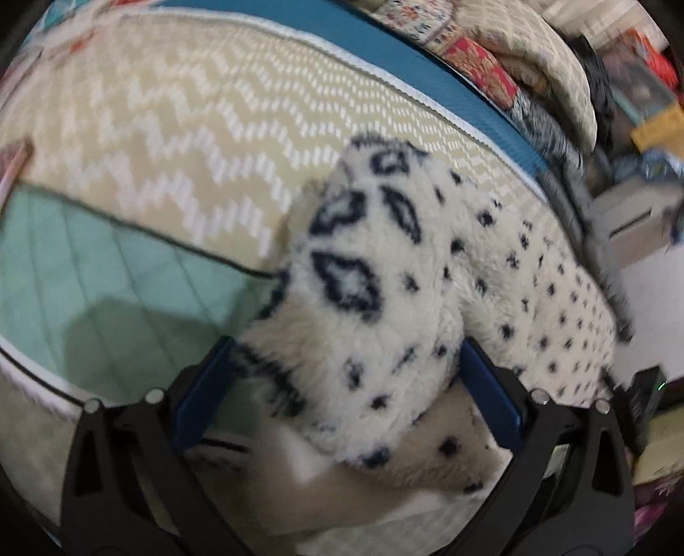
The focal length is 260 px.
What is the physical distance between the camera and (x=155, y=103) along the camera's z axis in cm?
14.1

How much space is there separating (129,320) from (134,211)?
0.215ft

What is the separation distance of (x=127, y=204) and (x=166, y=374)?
0.338 ft

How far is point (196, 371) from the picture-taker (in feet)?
0.259

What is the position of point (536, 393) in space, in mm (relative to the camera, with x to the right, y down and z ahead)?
(64, 41, 64)

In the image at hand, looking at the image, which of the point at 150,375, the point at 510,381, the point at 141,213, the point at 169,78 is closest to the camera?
the point at 510,381

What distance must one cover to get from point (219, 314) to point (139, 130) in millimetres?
153

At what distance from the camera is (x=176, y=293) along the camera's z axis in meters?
0.120

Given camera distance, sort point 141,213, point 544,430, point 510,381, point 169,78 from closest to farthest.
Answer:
point 544,430 < point 510,381 < point 141,213 < point 169,78

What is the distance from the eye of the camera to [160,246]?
122mm

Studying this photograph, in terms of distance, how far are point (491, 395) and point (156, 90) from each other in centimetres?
30.5

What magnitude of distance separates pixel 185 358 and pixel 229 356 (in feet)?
0.123

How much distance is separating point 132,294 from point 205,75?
0.713ft

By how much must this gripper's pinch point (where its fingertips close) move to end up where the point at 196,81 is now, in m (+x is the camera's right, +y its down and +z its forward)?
(-0.139, -0.214, 0.040)

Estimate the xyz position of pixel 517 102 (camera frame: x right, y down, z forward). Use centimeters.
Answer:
(49.6, -48.8, 52.1)

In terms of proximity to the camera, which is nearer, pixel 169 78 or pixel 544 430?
pixel 544 430

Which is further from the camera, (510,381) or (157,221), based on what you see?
(157,221)

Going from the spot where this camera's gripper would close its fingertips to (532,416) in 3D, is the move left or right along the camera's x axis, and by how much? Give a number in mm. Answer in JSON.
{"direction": "right", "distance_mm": 59}

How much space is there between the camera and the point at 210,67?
7.30 inches

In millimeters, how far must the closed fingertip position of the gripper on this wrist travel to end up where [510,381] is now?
82

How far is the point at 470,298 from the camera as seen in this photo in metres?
0.107

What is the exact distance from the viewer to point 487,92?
48.3 cm

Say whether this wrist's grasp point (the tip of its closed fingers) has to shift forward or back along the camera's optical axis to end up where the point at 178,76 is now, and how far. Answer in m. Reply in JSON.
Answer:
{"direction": "forward", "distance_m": 0.031}

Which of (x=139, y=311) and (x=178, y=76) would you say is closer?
(x=139, y=311)

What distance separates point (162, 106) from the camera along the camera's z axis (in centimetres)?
14.4

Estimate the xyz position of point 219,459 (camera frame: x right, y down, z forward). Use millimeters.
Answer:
(-59, 89, 91)

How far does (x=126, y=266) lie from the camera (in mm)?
109
